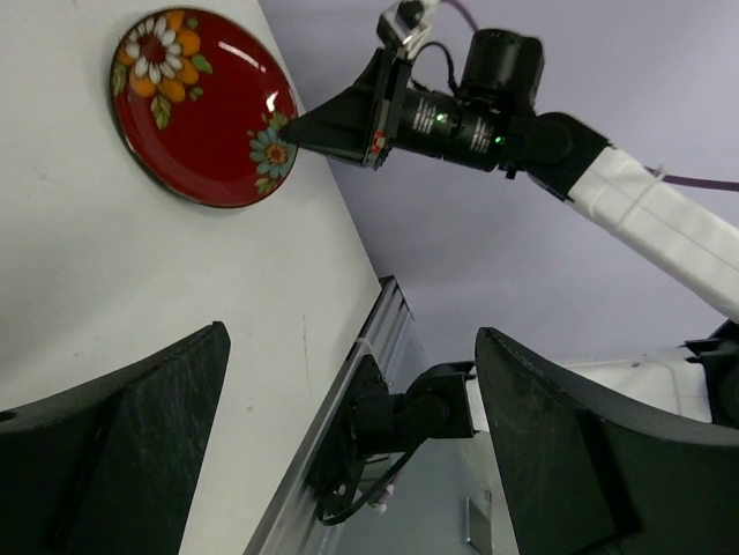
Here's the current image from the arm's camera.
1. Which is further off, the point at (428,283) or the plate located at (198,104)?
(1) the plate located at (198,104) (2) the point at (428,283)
2
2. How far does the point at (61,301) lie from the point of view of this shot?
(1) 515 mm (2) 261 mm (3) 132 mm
2
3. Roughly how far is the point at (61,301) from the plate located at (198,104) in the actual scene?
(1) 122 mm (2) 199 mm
2
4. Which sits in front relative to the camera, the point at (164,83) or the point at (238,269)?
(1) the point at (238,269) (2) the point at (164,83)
2
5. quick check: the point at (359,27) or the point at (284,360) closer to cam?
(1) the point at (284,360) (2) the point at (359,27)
1
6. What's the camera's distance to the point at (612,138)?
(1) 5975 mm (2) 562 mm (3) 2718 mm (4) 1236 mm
2
